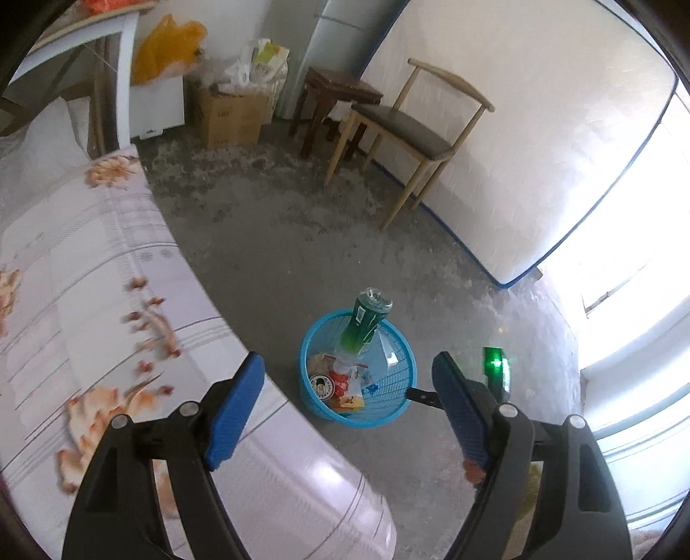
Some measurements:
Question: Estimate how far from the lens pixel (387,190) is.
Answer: 1.327 m, roughly.

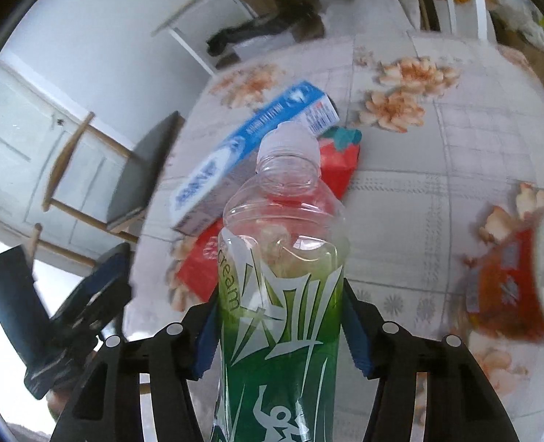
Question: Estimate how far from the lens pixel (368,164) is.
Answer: 0.185 m, roughly.

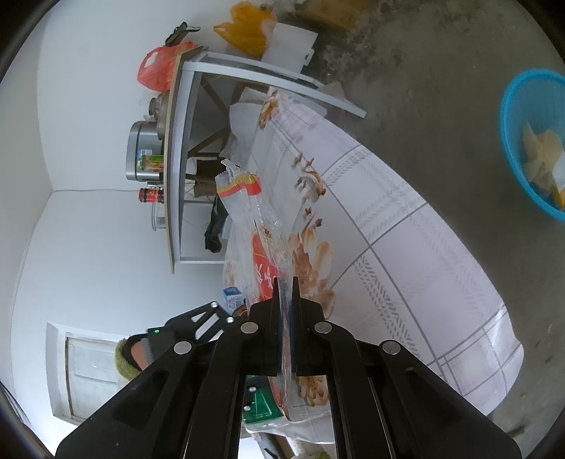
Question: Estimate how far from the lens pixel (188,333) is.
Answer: 0.225 m, roughly.

